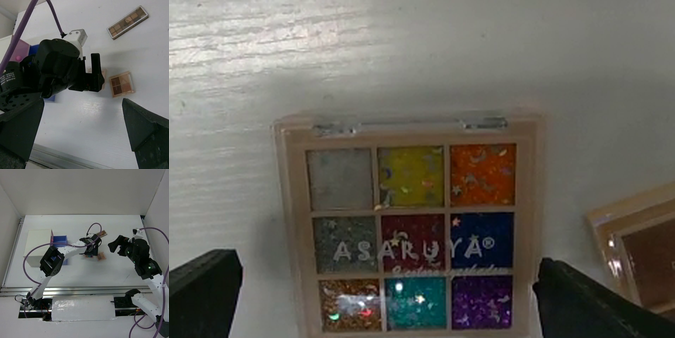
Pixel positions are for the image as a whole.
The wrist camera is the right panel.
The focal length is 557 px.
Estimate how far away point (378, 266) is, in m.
0.160
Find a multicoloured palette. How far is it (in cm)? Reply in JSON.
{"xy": [409, 234], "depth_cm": 15.6}
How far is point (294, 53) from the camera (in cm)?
14.6
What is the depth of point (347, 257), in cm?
16.1
